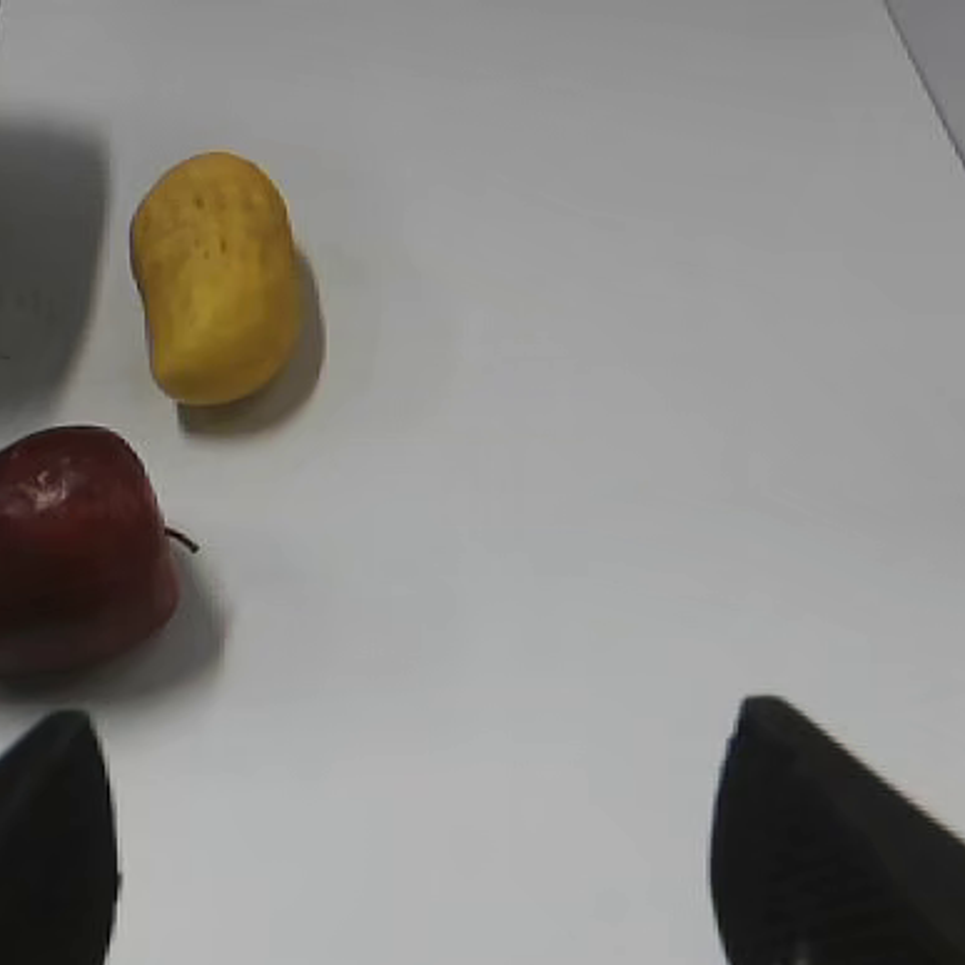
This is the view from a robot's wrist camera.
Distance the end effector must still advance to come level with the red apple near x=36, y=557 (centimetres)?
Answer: 20.6cm.
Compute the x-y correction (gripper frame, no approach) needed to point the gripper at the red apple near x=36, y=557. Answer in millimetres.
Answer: Left 101mm, then down 66mm.
